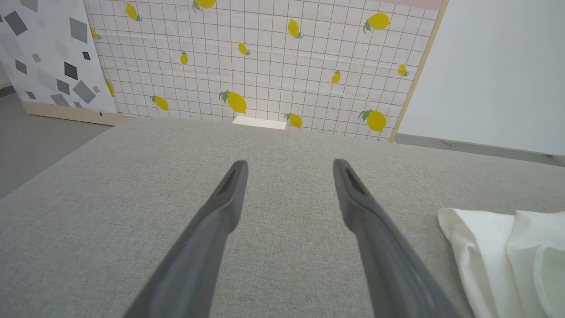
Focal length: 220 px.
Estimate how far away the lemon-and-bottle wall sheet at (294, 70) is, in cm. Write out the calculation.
True span ≈ 125.9 cm
Edges: (102, 70), (416, 70)
Apparent span = 416 - 102 = 314 px
Distance = focal length · true span / apparent span = 220 · 125.9 / 314 = 88.2 cm
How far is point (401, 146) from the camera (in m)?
0.406
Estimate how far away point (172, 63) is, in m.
0.856
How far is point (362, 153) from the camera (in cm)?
36.9
